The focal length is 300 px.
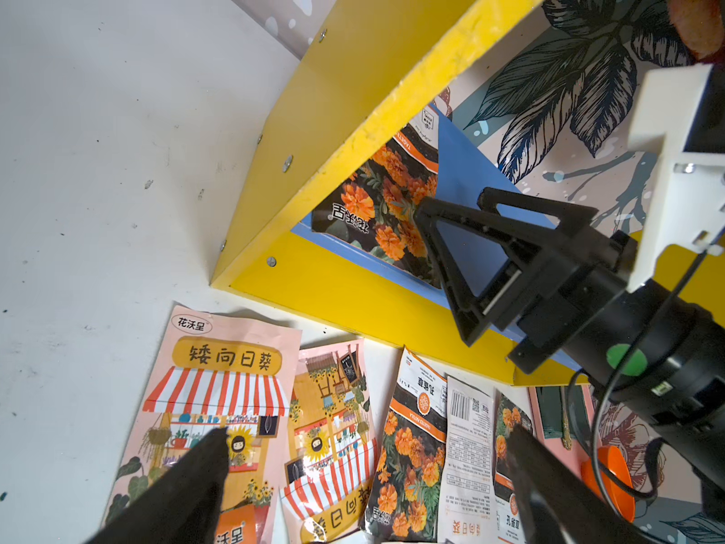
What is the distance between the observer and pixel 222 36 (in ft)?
1.138

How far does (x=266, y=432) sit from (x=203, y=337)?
0.298 ft

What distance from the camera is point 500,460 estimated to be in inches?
17.56

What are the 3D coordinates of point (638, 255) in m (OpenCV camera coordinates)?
(0.124, -0.007, 0.135)

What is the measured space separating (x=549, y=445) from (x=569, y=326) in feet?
1.750

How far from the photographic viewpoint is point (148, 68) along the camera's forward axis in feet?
0.936

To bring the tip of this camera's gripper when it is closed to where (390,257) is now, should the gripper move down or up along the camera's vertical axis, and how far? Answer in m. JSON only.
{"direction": "up", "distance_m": 0.057}

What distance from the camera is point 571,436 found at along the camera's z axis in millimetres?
598

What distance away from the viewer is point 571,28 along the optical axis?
39.0 cm

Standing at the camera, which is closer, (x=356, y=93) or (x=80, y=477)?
(x=356, y=93)

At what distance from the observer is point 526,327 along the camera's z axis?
15.6 cm

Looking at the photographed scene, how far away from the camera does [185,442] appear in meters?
0.223

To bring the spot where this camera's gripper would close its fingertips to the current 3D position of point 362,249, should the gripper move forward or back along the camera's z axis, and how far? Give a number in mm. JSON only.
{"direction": "forward", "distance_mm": 89}

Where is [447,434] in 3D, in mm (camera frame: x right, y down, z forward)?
(108, 193, 389)

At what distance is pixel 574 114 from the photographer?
48.4 cm

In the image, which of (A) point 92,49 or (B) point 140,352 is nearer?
(B) point 140,352

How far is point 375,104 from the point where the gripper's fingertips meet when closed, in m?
0.104

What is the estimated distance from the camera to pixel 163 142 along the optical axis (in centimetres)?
27.5

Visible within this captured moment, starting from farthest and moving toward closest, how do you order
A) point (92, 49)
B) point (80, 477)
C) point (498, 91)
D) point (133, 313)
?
point (498, 91)
point (92, 49)
point (133, 313)
point (80, 477)

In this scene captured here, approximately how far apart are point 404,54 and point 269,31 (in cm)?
43.9

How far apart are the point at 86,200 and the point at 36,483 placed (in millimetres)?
171

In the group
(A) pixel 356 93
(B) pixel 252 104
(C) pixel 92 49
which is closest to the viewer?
(A) pixel 356 93

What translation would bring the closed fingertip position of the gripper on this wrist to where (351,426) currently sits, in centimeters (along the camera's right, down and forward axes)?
(-1.3, 9.7, 21.5)

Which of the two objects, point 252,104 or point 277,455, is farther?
point 252,104

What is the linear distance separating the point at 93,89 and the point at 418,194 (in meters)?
0.278

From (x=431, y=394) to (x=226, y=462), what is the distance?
335 mm

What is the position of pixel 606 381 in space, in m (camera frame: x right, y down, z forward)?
(0.124, 0.052, 0.153)
